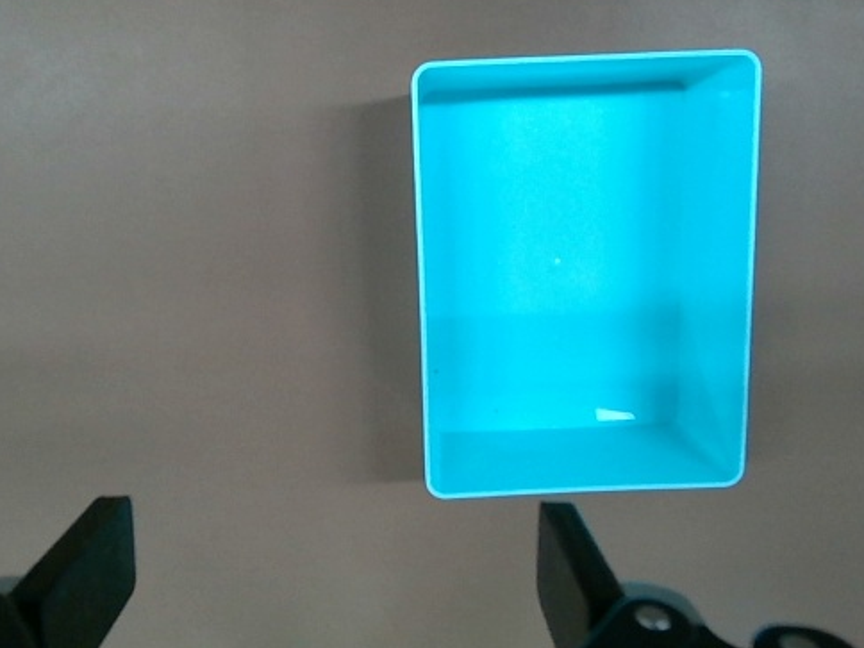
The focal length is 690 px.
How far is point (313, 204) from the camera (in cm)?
58.1
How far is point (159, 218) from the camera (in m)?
0.584
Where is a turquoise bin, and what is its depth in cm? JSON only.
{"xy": [588, 182], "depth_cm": 57.4}
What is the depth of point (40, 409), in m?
0.609
